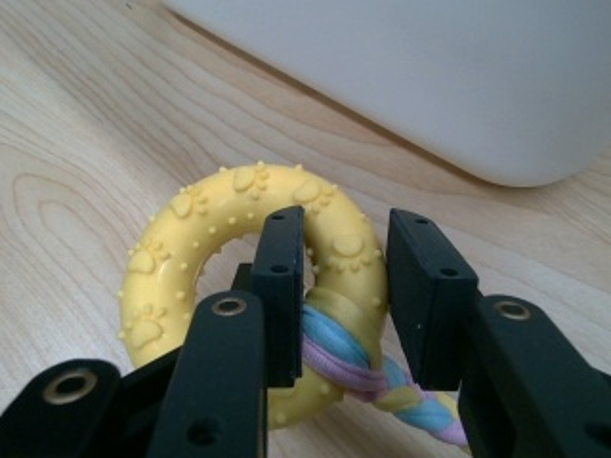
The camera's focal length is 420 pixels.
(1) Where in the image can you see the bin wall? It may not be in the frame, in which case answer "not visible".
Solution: (482, 86)
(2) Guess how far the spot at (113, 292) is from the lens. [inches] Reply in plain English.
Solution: The distance between the camera and the spot at (113, 292) comes out to 6in.
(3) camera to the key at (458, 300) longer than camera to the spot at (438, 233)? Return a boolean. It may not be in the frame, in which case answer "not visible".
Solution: not visible
